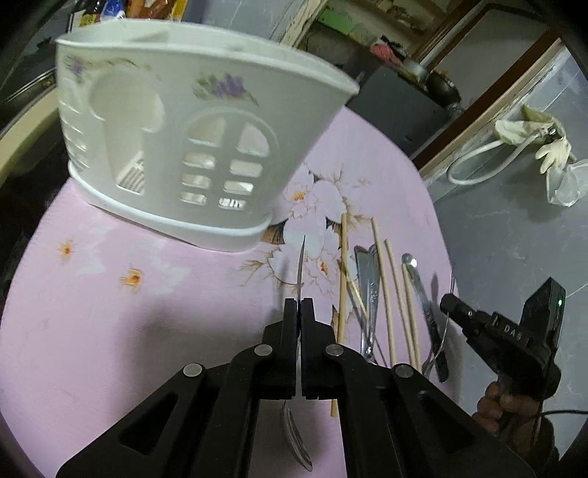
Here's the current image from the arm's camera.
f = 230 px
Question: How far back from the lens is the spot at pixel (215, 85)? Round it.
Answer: Approximately 6 centimetres.

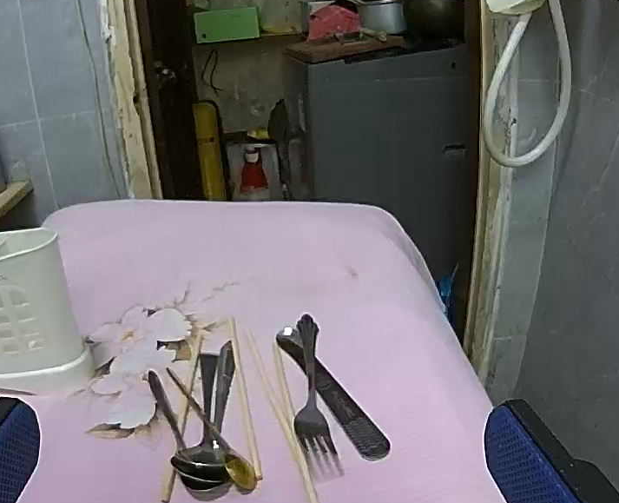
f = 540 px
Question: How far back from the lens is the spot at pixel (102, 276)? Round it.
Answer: Approximately 57 centimetres.

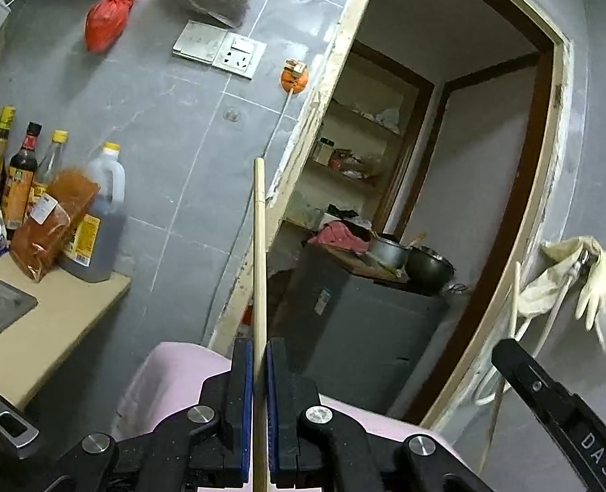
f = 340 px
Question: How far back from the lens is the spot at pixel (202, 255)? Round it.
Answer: Approximately 65 centimetres.

